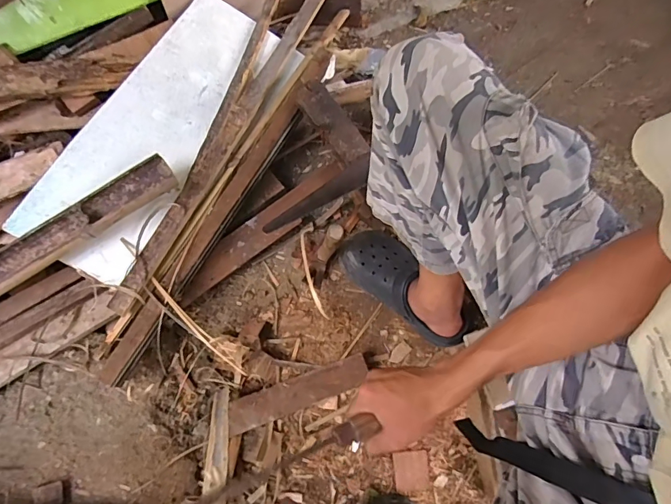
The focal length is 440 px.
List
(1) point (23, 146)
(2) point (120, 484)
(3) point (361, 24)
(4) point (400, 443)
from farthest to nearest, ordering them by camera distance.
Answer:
(3) point (361, 24), (1) point (23, 146), (2) point (120, 484), (4) point (400, 443)

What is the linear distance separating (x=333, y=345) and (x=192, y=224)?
344 millimetres

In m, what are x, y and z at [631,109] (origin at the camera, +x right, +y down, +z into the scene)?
(0.676, -0.325, 0.998)

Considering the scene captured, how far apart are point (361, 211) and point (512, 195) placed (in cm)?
43.2

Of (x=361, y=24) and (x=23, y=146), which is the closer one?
(x=23, y=146)

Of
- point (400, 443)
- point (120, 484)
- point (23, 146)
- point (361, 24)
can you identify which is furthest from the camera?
point (361, 24)

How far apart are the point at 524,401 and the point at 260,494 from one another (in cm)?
53.6

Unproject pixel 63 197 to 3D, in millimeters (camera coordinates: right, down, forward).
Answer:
(-491, -98, 789)

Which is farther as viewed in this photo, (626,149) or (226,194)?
(626,149)

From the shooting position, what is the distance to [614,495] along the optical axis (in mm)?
368

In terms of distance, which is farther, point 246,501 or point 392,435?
point 246,501

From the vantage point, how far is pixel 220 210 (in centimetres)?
79.2

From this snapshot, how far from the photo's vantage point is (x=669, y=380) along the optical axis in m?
0.32

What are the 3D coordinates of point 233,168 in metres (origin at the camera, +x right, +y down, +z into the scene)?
(-0.195, -0.159, 0.837)

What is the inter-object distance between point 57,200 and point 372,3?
80.8 cm

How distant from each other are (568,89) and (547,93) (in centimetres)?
4.6

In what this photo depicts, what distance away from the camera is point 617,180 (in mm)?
938

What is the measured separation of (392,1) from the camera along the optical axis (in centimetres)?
103.7

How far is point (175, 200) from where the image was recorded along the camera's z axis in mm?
800

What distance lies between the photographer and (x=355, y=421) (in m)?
0.47

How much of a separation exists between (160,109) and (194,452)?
25.75 inches

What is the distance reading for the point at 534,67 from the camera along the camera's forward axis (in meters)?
1.02

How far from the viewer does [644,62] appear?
41.35 inches
